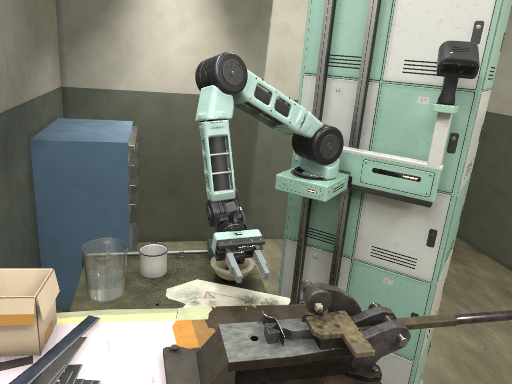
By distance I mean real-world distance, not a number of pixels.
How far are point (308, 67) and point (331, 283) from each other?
2.468ft

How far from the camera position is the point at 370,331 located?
83.3 centimetres

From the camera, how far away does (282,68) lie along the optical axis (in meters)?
3.117

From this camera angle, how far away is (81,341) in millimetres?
868

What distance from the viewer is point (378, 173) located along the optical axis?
1.299 metres

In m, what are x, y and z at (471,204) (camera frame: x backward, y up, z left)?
(-3.729, -0.110, -1.893)

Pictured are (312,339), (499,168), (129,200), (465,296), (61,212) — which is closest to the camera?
(312,339)

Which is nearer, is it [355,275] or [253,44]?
[355,275]

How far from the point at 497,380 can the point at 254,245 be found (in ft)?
6.100

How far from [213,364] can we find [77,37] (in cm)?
261.2

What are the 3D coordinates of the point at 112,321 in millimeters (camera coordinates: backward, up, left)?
(-945, -288, 320)

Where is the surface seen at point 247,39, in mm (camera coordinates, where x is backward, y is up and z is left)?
(-2997, 1077, 60)

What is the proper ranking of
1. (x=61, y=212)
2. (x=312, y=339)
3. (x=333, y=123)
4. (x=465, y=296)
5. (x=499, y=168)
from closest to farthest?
(x=312, y=339)
(x=333, y=123)
(x=61, y=212)
(x=465, y=296)
(x=499, y=168)

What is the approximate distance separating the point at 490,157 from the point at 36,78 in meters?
3.370

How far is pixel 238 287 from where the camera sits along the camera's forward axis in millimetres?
1296

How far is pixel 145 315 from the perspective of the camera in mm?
976

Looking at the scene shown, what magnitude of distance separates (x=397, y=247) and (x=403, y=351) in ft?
1.232

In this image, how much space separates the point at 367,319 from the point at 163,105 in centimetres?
247.0

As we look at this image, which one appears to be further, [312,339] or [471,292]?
[471,292]

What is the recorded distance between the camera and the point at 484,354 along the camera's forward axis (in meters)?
2.305

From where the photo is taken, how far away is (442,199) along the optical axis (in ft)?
4.195

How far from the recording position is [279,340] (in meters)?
0.808

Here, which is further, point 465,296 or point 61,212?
point 465,296
